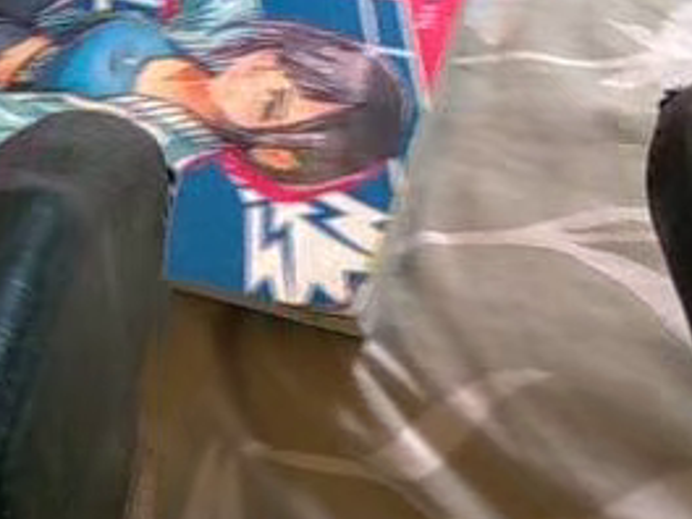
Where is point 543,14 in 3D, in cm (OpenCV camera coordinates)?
(5.5, -6.8, 29.1)

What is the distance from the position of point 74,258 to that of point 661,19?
252mm

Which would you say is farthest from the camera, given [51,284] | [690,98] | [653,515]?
[653,515]

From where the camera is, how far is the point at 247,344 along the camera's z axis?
0.848ft

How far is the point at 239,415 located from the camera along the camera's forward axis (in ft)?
0.853

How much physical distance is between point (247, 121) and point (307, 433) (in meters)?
0.081

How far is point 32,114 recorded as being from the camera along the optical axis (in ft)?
0.893

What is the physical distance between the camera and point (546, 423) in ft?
0.813

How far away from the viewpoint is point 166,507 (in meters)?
0.272

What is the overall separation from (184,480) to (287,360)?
4.3 cm

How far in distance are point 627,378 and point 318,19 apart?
126 mm

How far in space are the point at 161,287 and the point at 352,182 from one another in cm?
16.8

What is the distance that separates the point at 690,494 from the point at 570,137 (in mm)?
96

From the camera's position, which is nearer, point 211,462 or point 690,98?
point 690,98

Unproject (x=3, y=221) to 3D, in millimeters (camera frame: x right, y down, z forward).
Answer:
(-22, -2, 69)

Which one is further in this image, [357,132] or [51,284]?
[357,132]

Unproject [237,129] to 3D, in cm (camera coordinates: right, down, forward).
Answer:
(-2.8, -3.3, 27.0)

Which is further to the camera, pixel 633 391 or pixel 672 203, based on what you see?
pixel 633 391

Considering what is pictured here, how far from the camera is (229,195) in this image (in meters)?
0.261

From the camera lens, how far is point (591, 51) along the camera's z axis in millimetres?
284

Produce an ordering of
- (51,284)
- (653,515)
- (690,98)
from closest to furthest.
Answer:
(51,284)
(690,98)
(653,515)

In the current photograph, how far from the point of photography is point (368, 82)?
10.81 inches

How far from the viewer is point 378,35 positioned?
11.10 inches
